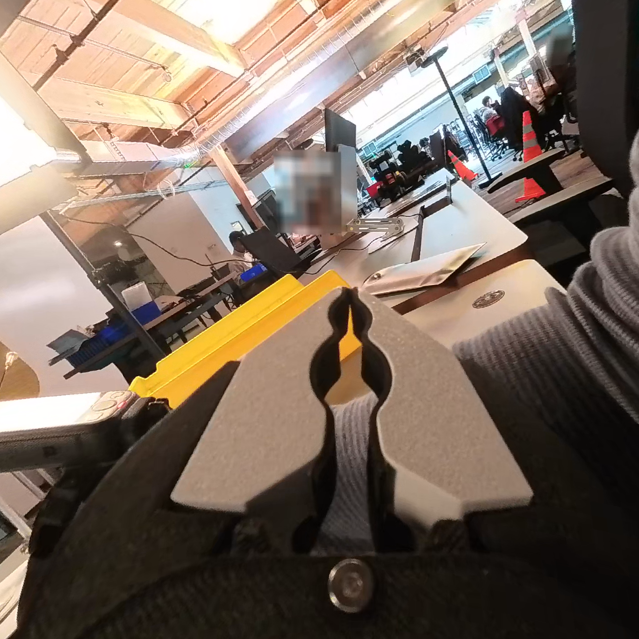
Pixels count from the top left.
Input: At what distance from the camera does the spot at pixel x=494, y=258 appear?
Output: Approx. 46 cm
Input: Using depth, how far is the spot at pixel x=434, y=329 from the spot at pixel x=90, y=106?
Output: Approx. 544 cm
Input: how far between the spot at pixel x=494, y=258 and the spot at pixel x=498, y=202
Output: Approx. 362 cm
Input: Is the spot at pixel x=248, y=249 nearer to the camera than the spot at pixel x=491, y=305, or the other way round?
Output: The spot at pixel x=491, y=305
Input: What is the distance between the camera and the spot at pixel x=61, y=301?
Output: Approx. 533 cm
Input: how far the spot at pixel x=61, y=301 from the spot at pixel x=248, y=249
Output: Approx. 420 cm
